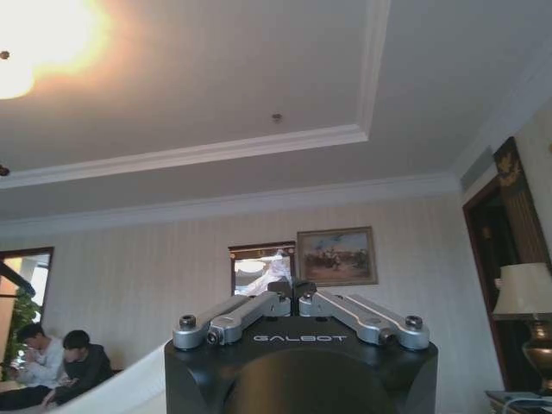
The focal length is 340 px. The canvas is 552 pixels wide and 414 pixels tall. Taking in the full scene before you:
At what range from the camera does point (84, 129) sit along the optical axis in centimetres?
274.7

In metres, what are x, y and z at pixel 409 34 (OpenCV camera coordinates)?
(0.745, -0.962, 1.833)

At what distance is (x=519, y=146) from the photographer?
7.862 feet

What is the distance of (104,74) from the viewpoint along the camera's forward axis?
2.15 metres

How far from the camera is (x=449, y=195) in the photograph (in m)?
3.60

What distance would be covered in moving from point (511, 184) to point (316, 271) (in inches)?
75.54

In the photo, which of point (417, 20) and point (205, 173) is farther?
point (205, 173)

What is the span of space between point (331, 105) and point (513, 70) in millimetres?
1189

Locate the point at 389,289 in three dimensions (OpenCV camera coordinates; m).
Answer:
(1.180, 0.809, 3.419)

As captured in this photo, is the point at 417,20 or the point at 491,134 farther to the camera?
the point at 491,134

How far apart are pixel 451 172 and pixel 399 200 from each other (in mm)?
622

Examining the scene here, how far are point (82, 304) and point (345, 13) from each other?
406.0cm

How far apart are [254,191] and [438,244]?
2.05 metres

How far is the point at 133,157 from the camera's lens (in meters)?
3.22

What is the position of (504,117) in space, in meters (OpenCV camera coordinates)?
(1.743, -0.692, 2.518)

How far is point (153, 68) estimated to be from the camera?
213.2 cm

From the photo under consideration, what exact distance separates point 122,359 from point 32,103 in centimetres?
273.9

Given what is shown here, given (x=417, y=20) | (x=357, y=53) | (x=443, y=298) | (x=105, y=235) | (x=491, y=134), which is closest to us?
(x=417, y=20)

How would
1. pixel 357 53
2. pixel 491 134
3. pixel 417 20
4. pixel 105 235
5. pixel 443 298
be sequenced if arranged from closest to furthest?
pixel 417 20 → pixel 357 53 → pixel 491 134 → pixel 443 298 → pixel 105 235

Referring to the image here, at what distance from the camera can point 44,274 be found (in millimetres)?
4232

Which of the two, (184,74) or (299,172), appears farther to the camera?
(299,172)

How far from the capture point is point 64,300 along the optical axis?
4034mm

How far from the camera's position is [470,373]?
306.8cm
